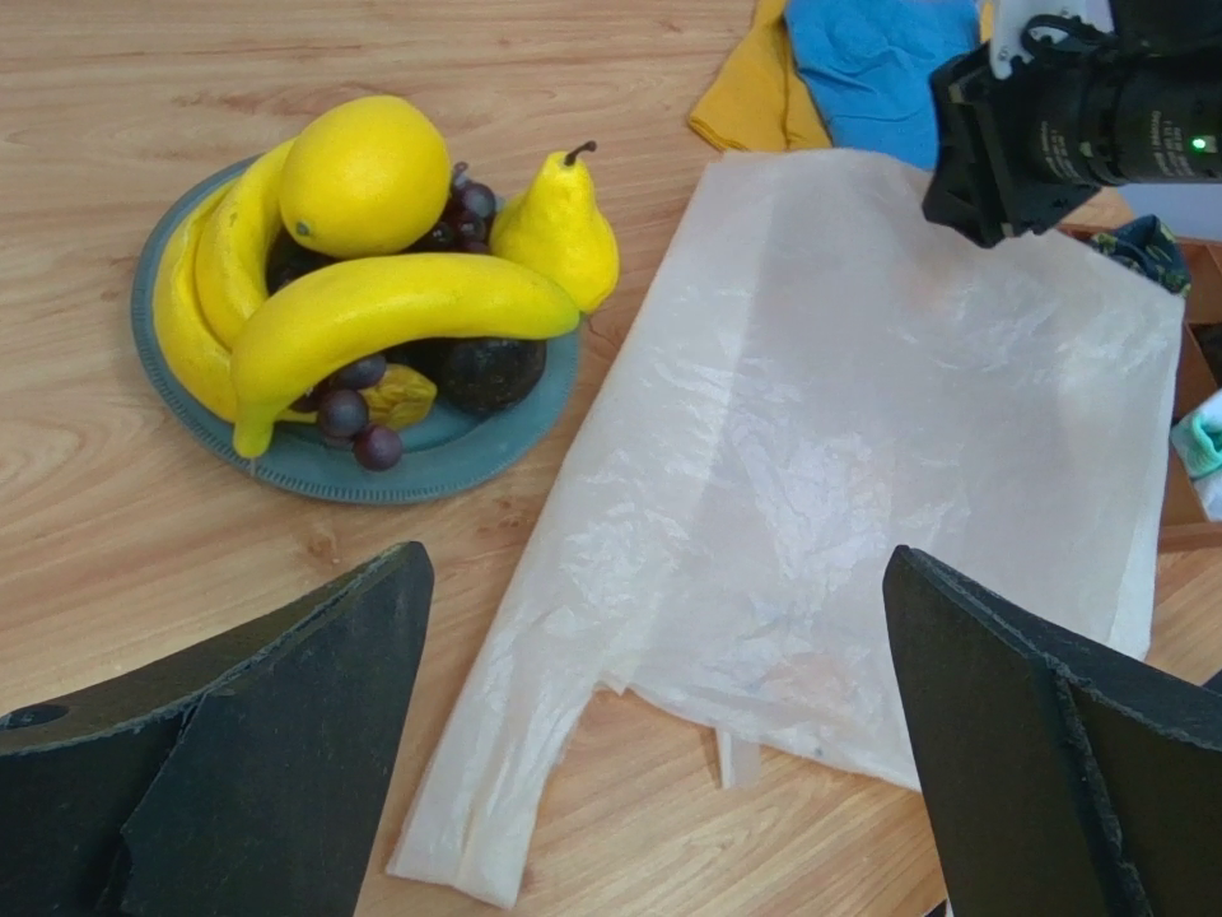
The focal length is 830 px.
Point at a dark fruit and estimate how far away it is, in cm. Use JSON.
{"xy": [379, 450], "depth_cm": 36.1}
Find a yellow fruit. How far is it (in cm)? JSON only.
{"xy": [369, 161], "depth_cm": 35.3}
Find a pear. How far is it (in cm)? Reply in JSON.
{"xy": [550, 231], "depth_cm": 41.3}
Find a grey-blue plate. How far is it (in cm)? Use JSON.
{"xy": [465, 447], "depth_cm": 42.1}
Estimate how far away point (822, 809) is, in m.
0.423
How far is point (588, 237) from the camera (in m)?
0.423
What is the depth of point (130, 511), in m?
0.369
